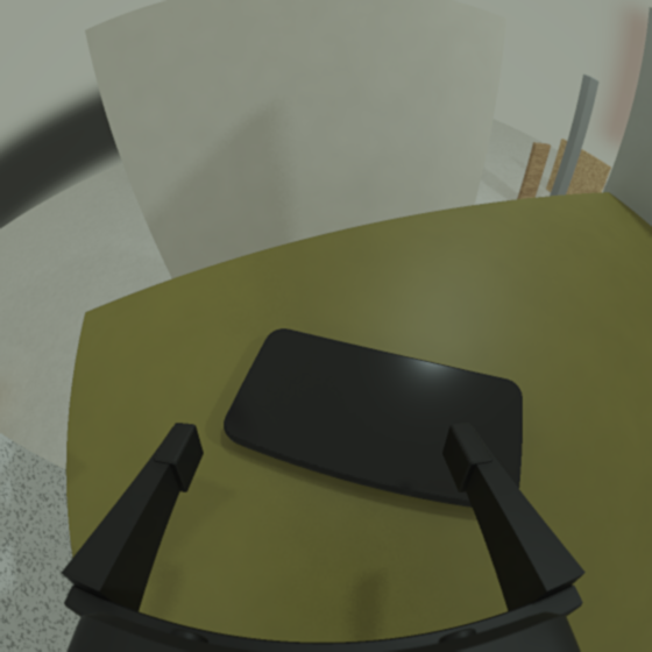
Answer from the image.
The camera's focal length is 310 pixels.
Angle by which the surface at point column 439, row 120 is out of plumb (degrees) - 0°
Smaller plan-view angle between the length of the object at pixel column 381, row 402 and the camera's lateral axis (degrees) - 18°
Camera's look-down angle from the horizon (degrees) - 51°
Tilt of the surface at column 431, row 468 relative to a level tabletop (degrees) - 0°
